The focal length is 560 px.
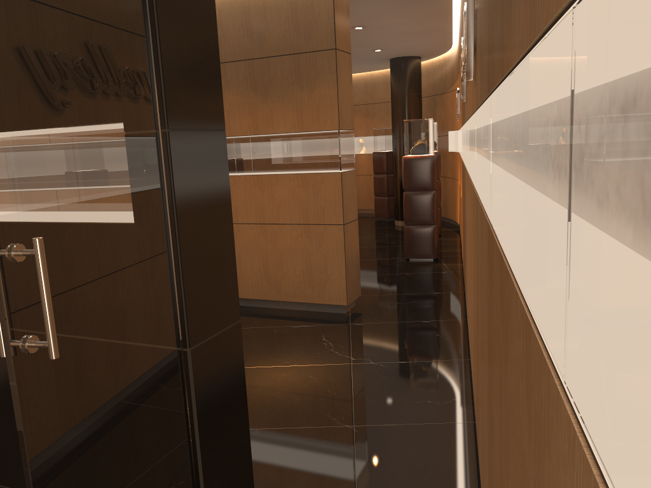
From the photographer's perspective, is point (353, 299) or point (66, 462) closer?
point (66, 462)

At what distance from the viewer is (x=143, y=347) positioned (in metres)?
2.01

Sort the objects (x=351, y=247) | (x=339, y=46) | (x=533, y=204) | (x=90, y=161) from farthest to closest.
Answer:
(x=351, y=247), (x=339, y=46), (x=90, y=161), (x=533, y=204)

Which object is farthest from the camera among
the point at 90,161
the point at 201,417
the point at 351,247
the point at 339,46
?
the point at 351,247

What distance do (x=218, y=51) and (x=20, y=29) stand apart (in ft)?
3.50

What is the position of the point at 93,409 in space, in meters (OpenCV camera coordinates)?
(-0.71, 0.51, 1.72)

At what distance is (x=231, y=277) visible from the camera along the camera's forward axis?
256 centimetres

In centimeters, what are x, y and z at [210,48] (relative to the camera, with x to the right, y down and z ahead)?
(-49, -82, 237)

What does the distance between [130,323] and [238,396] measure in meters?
0.88

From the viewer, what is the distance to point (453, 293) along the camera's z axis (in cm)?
635

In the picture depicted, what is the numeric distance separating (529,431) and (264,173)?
513 cm

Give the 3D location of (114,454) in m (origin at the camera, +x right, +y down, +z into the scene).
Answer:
(-0.68, 0.68, 1.83)

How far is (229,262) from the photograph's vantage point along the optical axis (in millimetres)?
2550

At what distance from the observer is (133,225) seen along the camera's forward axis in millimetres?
1951

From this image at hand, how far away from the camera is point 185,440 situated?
2.31 meters

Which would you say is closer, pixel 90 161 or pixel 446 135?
pixel 90 161

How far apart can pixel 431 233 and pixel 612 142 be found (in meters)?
7.68

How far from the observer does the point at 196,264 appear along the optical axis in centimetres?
232

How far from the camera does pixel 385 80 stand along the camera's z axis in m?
12.9

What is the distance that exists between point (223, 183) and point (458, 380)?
2453 millimetres

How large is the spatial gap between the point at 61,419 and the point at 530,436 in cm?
129

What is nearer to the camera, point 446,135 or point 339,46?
point 339,46

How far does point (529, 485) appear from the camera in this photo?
0.89 m
